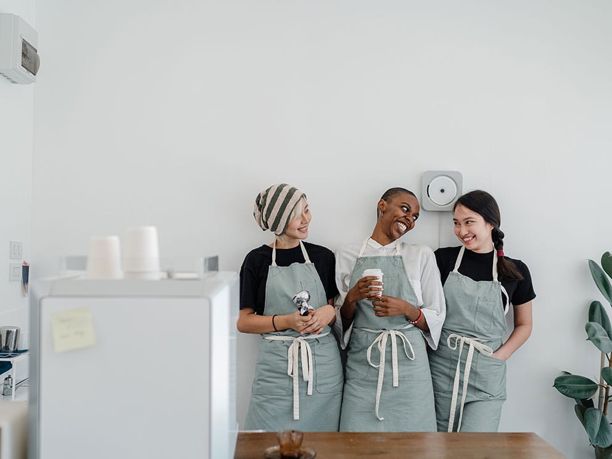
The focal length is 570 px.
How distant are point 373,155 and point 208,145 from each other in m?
0.82

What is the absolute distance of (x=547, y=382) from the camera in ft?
9.43

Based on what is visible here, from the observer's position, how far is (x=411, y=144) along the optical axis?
2854 millimetres

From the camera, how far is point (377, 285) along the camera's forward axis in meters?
2.43

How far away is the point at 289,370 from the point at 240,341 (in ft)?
1.27

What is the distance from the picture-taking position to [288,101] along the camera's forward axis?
9.28 ft

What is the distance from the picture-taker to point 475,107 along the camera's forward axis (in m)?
2.87

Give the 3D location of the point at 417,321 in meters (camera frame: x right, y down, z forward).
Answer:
(0.50, 0.41, 2.56)

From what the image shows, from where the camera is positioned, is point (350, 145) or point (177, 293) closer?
point (177, 293)

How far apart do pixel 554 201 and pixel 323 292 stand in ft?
4.15

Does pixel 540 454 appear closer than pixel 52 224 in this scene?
Yes

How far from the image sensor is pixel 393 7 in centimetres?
285

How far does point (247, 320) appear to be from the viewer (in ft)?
8.48

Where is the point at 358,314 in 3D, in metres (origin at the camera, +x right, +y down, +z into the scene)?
(0.24, 0.39, 2.66)

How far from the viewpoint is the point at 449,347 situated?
2.67 meters

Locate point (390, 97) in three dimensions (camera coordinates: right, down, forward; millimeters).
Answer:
(419, -658, 2852)

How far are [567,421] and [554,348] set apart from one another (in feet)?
1.22

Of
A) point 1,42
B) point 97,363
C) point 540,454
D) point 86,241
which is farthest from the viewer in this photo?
point 86,241

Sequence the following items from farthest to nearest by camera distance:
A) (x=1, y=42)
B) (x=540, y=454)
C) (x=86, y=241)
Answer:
(x=86, y=241), (x=1, y=42), (x=540, y=454)

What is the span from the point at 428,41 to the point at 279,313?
1.53 metres

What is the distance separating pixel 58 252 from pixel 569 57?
272 centimetres

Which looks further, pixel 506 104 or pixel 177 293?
pixel 506 104

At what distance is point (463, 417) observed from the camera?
103 inches
